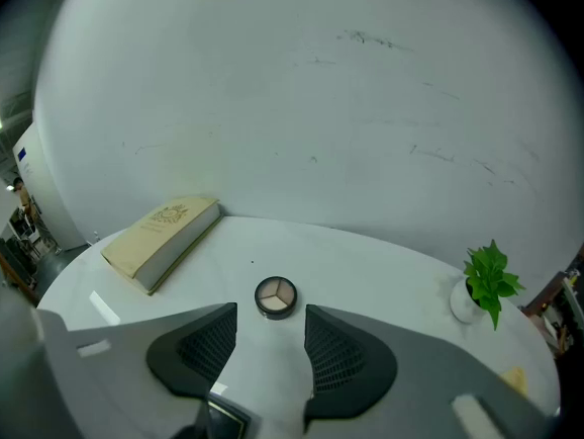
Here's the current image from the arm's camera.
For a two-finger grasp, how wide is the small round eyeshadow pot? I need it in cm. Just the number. 4.7
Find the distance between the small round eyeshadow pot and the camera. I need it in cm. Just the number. 17.1
